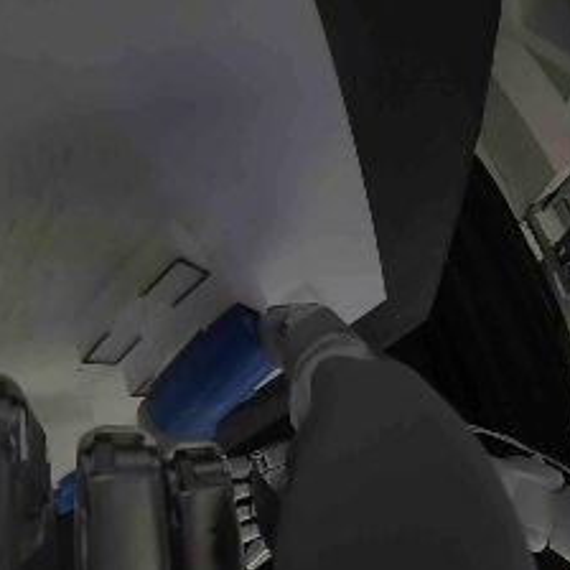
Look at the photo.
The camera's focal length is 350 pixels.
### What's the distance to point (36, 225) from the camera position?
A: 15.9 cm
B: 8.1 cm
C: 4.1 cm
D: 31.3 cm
B

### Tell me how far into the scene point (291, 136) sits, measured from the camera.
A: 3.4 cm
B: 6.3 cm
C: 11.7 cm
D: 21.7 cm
C

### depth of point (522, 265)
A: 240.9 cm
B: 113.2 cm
B

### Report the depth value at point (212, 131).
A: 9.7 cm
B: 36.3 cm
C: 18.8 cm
A

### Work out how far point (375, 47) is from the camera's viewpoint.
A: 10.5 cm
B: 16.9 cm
A

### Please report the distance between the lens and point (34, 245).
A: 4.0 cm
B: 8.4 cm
B

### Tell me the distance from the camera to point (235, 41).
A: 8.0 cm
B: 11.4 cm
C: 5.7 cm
A

